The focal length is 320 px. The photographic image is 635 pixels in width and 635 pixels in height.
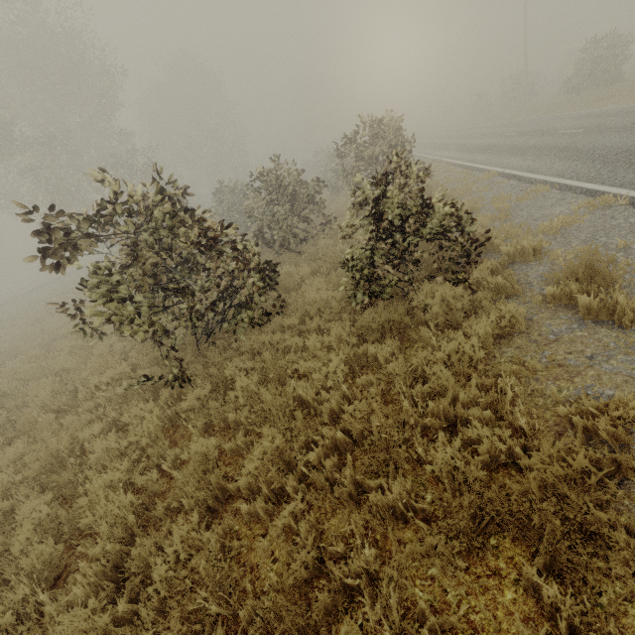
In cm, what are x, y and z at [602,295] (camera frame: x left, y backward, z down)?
(-376, -418, -29)

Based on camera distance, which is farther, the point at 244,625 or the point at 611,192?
the point at 611,192

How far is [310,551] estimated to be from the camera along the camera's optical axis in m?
2.75

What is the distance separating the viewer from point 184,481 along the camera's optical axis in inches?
145

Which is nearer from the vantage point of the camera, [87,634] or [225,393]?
[87,634]

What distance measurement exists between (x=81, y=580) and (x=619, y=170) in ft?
40.2

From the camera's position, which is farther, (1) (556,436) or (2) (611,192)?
(2) (611,192)

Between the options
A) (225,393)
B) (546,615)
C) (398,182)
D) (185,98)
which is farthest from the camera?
(185,98)

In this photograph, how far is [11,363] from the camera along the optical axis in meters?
11.0

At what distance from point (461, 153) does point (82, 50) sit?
26.5m

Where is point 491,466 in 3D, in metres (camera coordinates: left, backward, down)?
(-1.65, -3.00, 1.41)

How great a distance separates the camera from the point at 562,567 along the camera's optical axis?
224 centimetres

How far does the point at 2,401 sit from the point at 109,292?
620 cm

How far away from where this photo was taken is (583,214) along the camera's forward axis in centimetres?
656

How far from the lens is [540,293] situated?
16.1ft

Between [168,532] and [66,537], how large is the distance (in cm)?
146

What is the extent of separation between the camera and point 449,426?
3.64 metres

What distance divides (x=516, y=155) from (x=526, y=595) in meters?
15.3

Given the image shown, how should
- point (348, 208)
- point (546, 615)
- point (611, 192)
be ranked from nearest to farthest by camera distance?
1. point (546, 615)
2. point (348, 208)
3. point (611, 192)

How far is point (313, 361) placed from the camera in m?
4.89

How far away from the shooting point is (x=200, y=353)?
688 centimetres
